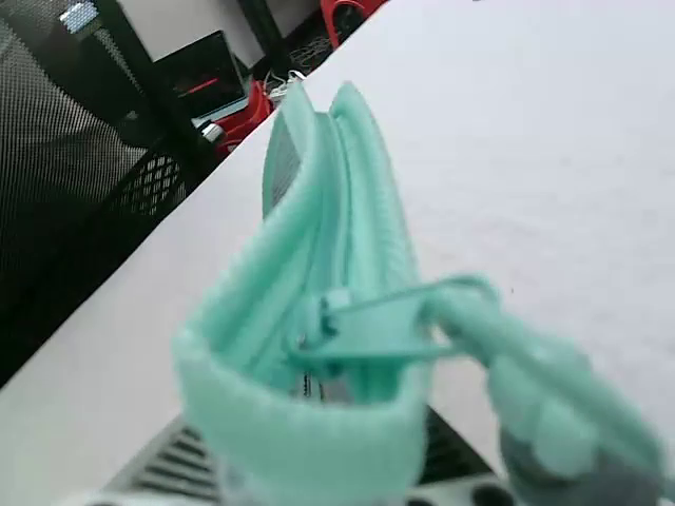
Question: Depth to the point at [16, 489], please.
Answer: 0.342 meters

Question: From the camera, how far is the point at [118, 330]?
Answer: 0.385 meters

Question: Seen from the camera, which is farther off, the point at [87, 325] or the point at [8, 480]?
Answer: The point at [87, 325]

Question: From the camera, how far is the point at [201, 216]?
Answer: 0.415 meters

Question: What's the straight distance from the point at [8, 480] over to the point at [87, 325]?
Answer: 0.126 meters

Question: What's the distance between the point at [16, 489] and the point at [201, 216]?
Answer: 0.245 meters

